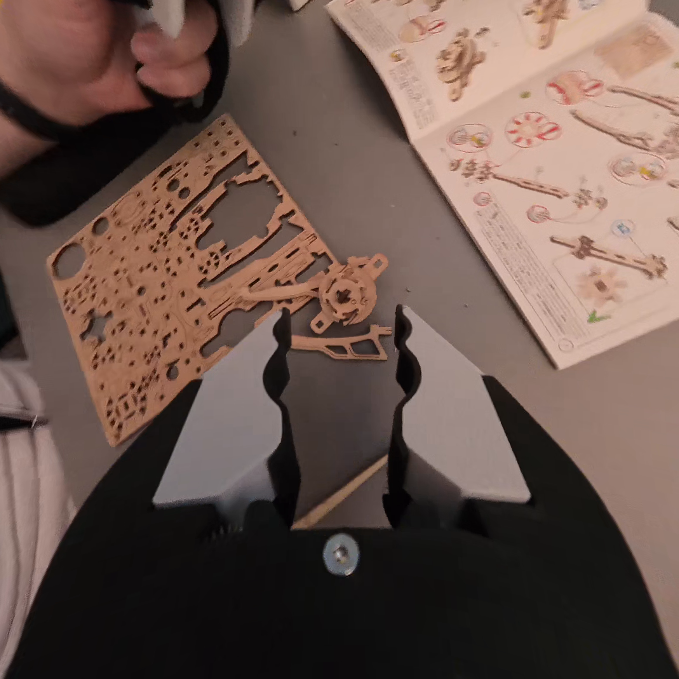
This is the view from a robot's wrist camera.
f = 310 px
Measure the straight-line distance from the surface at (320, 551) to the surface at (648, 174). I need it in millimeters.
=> 221 millimeters
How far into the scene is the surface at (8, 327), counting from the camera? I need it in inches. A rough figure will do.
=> 16 inches
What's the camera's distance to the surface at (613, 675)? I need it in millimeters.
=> 39 millimeters
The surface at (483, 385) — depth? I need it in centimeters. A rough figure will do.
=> 9 centimeters
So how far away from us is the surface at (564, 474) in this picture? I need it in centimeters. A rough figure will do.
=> 7 centimeters
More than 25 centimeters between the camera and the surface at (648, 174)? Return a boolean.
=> False
